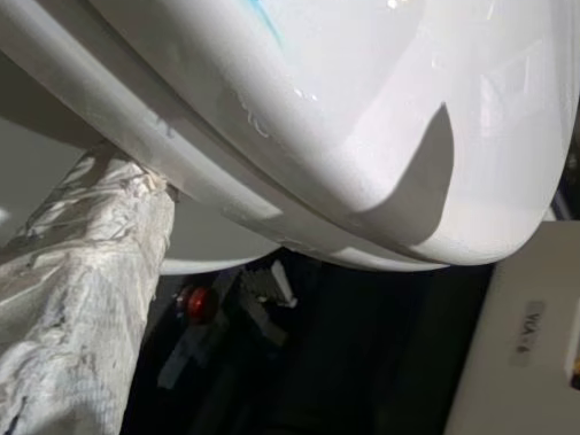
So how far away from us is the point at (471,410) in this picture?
38.0 centimeters.
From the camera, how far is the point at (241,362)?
69.0 centimeters.
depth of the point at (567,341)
38.0 centimeters.
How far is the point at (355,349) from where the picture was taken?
48.9 centimeters.
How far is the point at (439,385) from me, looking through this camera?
39.9 centimeters.
